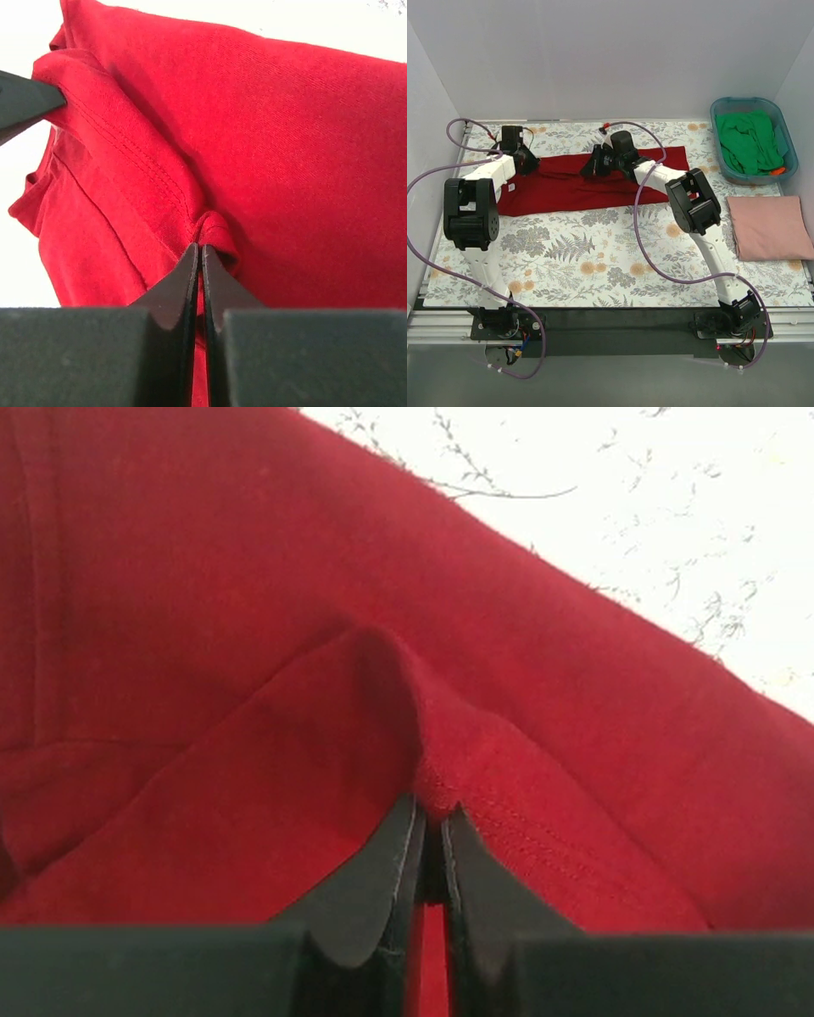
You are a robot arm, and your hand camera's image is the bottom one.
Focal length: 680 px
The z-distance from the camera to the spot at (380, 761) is 17.5 cm.
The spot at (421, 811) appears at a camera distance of 13.2 cm.
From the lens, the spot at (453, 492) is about 18.1 cm away.
